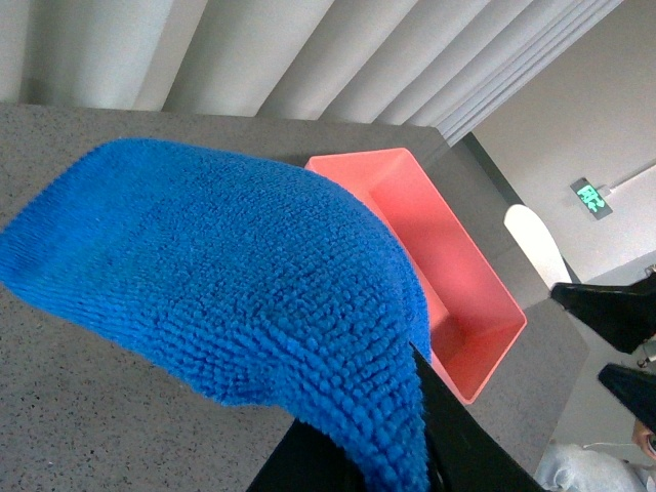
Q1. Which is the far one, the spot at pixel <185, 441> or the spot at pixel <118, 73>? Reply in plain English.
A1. I think the spot at pixel <118, 73>.

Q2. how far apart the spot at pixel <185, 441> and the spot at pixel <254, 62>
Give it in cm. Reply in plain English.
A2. I get 45.6 cm.

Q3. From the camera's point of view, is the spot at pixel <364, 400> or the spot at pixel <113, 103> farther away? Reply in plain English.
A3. The spot at pixel <113, 103> is further away.

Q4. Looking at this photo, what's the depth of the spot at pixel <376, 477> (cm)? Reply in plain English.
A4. The camera is 6.0 cm from the spot at pixel <376, 477>.

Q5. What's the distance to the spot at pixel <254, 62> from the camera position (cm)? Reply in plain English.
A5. Approximately 53.8 cm.

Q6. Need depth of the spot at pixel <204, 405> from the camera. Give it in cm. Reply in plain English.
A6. Depth: 36.6 cm.

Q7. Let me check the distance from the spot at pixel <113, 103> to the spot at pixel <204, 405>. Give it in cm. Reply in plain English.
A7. They're about 35.9 cm apart.

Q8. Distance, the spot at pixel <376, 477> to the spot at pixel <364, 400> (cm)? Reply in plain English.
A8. Best guess: 1.1 cm.

